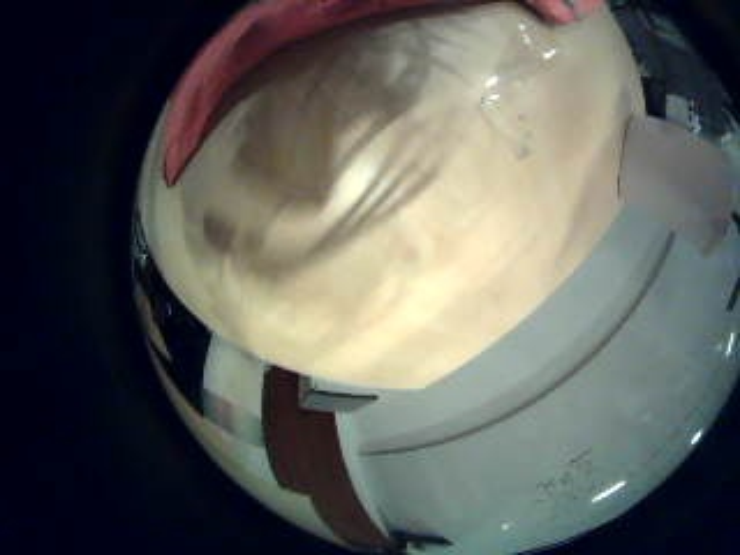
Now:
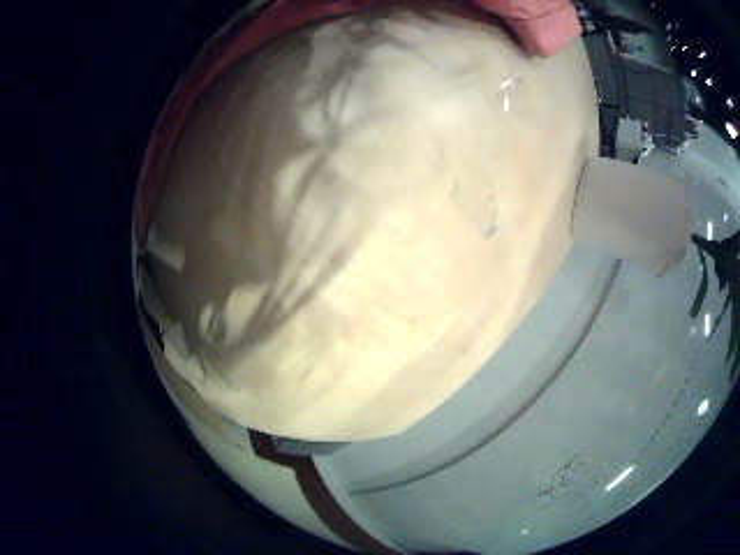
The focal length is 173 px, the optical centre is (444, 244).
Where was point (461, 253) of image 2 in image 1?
[496, 169]
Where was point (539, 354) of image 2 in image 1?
[576, 334]
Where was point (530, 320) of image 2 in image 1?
[572, 296]
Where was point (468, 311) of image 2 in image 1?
[504, 244]
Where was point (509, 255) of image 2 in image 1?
[550, 190]
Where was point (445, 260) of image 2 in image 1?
[479, 172]
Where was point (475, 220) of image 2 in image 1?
[509, 137]
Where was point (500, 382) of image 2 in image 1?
[531, 357]
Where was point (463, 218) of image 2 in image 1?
[496, 132]
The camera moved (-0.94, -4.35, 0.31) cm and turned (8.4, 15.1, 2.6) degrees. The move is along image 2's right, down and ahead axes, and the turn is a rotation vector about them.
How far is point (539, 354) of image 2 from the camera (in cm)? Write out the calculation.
Match in image 1: (576, 334)
Lens distortion: too large to triangulate
Depth by eye ≈ 56.6 cm
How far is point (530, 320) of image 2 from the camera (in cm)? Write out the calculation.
Match in image 1: (572, 296)
Lens distortion: too large to triangulate
Depth by eye ≈ 66.3 cm
